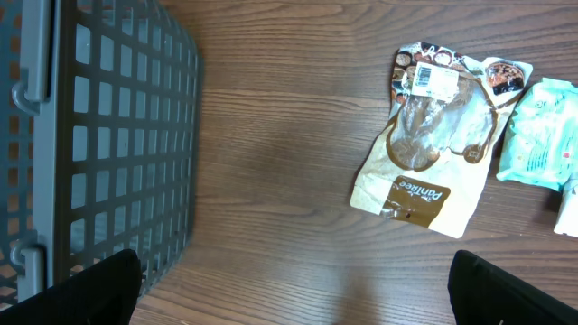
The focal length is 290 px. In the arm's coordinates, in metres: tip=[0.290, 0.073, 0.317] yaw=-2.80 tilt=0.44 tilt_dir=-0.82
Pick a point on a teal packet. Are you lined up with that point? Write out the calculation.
Teal packet: pixel (538, 162)
Where the gripper would land: (332, 176)
Error right in the image ≈ 0.240 m
Error up in the image ≈ 0.027 m
Image right, in the arm's axes = (cos(yaw), sin(yaw)) = (cos(-2.80), sin(-2.80)) = (-0.942, -0.335)
Image up, in the arm's axes = (-sin(yaw), cos(yaw)) = (0.335, -0.942)
Move = error right * image right + error up * image up = 0.240 * (-0.942, -0.335) + 0.027 * (0.335, -0.942) = (-0.217, -0.106) m
New position = tip + move = (0.290, 0.073) + (-0.217, -0.106) = (0.073, -0.033) m
Length of the move = sqrt((-0.217)^2 + (-0.106)^2) = 0.242 m
Lined up (within 0.02 m)? 0.242 >= 0.02, so no
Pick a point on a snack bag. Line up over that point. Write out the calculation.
Snack bag: pixel (420, 181)
Where the gripper would land: (332, 176)
Error right in the image ≈ 0.112 m
Error up in the image ≈ -0.001 m
Image right, in the arm's axes = (cos(yaw), sin(yaw)) = (cos(-2.80), sin(-2.80)) = (-0.942, -0.335)
Image up, in the arm's axes = (-sin(yaw), cos(yaw)) = (0.335, -0.942)
Move = error right * image right + error up * image up = 0.112 * (-0.942, -0.335) + (-0.001) * (0.335, -0.942) = (-0.106, -0.037) m
New position = tip + move = (0.290, 0.073) + (-0.106, -0.037) = (0.184, 0.036) m
Length of the move = sqrt((-0.106)^2 + (-0.037)^2) = 0.112 m
Lined up before moving (within 0.02 m)? 0.112 >= 0.02, so no
